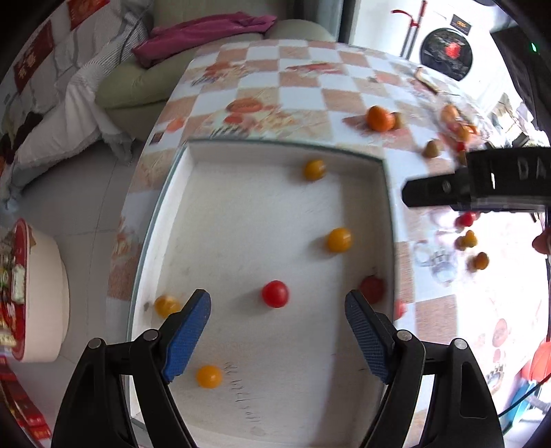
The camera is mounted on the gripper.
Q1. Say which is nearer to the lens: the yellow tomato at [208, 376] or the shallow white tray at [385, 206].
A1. yellow tomato

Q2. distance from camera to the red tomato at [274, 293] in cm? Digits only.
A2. 15.7

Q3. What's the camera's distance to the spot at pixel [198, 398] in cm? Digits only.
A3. 13.8

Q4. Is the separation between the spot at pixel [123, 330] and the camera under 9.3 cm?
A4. no

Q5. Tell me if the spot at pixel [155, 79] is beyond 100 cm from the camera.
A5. no

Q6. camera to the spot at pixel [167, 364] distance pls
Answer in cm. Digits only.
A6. 6.1

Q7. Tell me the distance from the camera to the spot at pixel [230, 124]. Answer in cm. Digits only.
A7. 24.5

